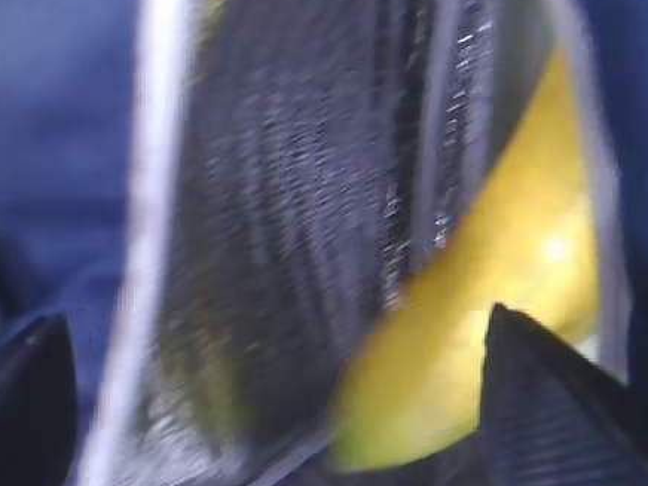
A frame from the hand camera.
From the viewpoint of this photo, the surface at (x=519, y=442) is 107 mm away.
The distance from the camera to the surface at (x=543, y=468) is 100 mm.
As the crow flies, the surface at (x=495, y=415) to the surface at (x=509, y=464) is 7 mm.
